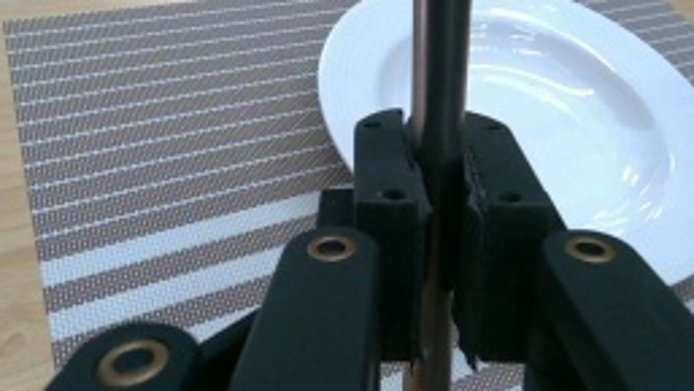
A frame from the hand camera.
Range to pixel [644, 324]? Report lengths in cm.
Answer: 6.0cm
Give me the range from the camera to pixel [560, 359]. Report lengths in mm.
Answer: 74mm
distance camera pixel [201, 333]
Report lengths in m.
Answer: 0.227m
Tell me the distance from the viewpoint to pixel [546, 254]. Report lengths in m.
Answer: 0.072m
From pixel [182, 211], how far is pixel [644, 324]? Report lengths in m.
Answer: 0.223m
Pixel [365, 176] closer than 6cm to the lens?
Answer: no
